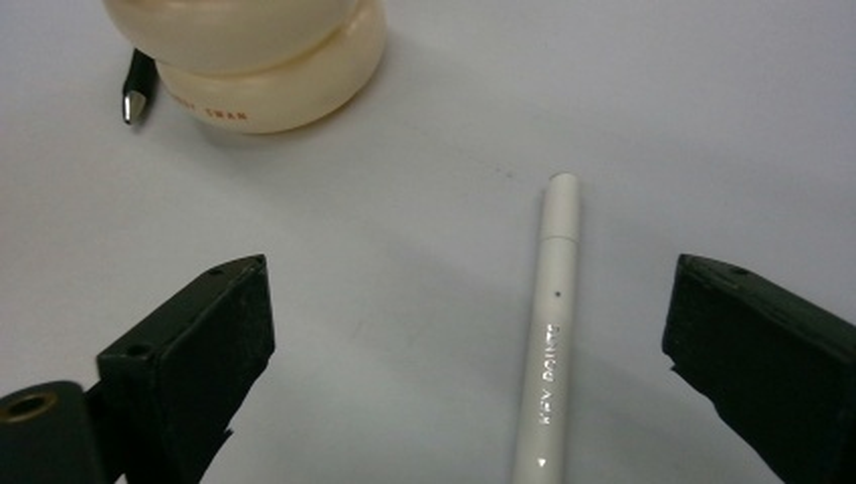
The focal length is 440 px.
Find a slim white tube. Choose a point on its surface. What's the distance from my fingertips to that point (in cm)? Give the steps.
Where the fingertips would meet: pixel (461, 267), depth ~ 11.2 cm
Slim white tube: pixel (540, 460), depth ~ 11.8 cm
Forward = object depth - fingertip depth = 11.8 - 11.2 = 0.6 cm
Right of the fingertips ~ 2.2 cm
Down from the fingertips ~ 5.3 cm
Distance = sqrt(forward**2 + right**2 + down**2) = sqrt(0.6**2 + 2.2**2 + 5.3**2) = 5.8 cm
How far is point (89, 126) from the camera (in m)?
0.212
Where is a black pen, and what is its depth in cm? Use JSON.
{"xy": [140, 81], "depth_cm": 21.1}
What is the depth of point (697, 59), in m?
0.189
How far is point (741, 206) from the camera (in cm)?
15.4
